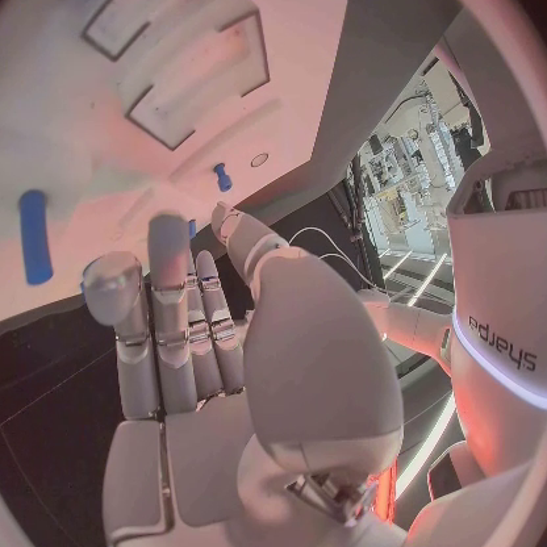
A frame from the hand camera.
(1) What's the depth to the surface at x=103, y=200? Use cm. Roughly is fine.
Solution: 9
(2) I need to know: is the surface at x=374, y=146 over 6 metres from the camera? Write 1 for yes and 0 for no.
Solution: 0
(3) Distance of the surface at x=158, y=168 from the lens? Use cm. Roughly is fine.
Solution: 11
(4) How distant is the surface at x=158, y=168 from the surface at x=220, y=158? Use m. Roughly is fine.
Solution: 0.06
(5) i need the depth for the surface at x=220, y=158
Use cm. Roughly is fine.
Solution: 15
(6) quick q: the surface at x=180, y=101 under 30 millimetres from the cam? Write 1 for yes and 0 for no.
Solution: 0
